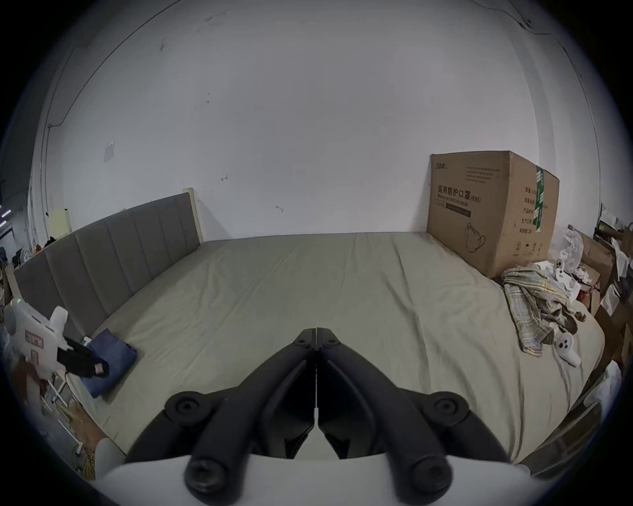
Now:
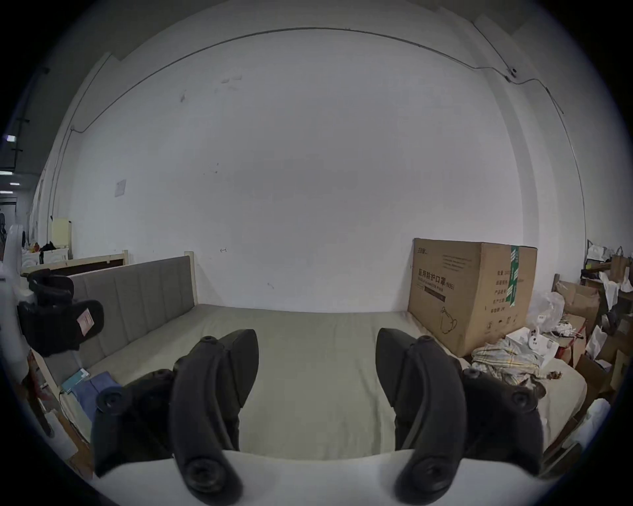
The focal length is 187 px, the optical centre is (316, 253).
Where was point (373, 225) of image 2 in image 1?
[387, 138]
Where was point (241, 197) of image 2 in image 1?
[238, 120]
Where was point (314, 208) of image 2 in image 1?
[320, 121]
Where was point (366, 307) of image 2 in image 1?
[383, 227]
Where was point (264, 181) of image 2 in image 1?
[262, 100]
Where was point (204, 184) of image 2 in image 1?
[196, 117]
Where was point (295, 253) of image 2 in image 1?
[303, 171]
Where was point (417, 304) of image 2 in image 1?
[438, 223]
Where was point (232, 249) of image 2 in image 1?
[233, 176]
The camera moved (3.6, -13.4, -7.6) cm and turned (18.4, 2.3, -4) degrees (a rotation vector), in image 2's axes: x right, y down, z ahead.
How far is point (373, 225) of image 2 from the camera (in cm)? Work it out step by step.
In image 1: (387, 138)
Lens distortion: too large to triangulate
Depth by eye ≈ 111.9 cm
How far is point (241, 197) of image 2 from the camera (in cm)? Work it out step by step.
In image 1: (238, 120)
Lens distortion: too large to triangulate
Depth by eye ≈ 111.2 cm
